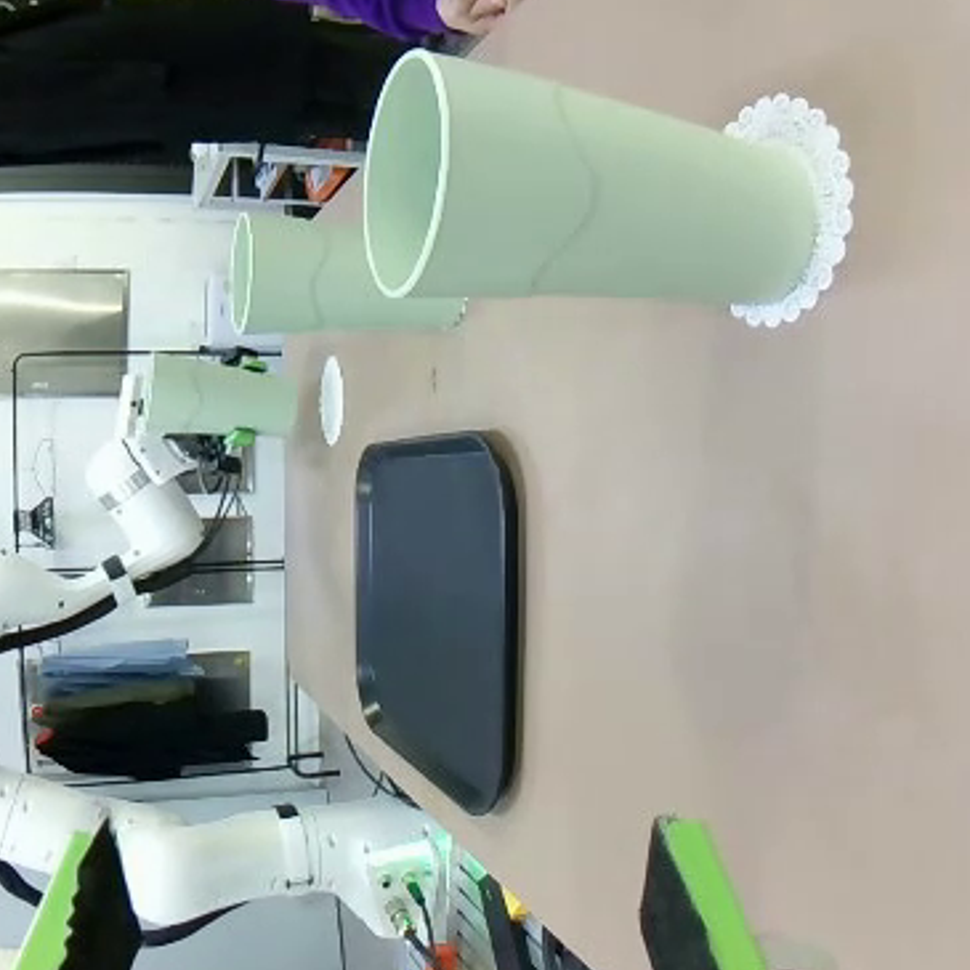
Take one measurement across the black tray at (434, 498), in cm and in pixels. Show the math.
Physical span ~ 26.2 cm
Edges: (437, 437), (437, 785)
Apparent span = 785 - 437 = 348 px
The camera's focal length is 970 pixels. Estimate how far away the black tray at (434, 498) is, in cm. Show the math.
Depth = focal length * physical span / apparent span = 970 * 26.2 / 348 = 73.0 cm
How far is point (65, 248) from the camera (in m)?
4.229
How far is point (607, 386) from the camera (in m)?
0.487
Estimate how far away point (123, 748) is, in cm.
430.9
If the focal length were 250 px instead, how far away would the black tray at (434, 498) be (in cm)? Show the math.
Depth = focal length * physical span / apparent span = 250 * 26.2 / 348 = 18.8 cm
